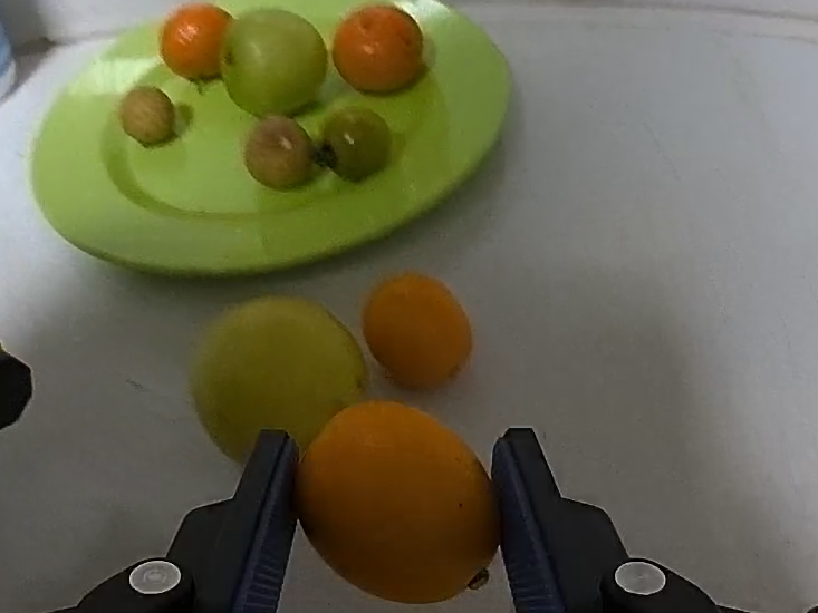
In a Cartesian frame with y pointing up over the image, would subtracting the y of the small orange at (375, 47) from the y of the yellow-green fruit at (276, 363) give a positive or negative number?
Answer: negative
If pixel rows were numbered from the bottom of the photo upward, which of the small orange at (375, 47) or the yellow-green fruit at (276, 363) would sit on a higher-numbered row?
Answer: the small orange
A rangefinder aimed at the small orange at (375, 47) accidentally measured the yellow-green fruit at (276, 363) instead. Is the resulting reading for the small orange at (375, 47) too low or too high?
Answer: too low
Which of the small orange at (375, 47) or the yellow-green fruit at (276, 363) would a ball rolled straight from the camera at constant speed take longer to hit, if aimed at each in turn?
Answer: the small orange
